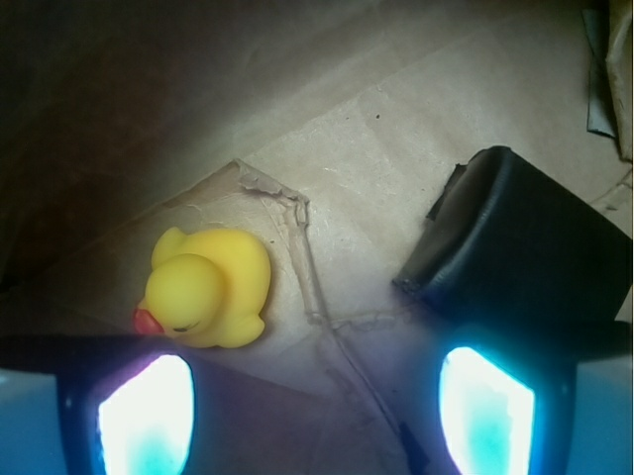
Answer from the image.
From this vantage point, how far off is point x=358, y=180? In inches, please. 3.8 inches
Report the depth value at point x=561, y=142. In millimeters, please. 92 millimeters
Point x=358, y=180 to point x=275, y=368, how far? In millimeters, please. 60 millimeters
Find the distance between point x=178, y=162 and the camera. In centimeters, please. 10.2 centimeters
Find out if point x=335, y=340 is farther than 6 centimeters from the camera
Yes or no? yes
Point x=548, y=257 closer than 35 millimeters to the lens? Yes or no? no
